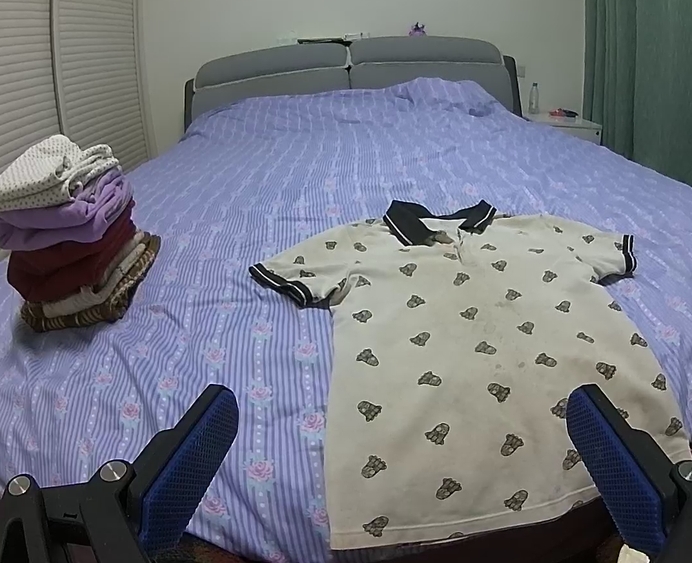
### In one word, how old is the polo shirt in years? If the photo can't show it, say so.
Unknown

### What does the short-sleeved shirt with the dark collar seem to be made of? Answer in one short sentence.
It seems to be made of soft knitted fabric, perhaps cotton.

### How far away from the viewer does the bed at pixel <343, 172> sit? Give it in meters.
0.83 meters

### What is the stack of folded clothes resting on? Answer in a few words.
On the bed

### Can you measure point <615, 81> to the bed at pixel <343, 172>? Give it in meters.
1.92 meters

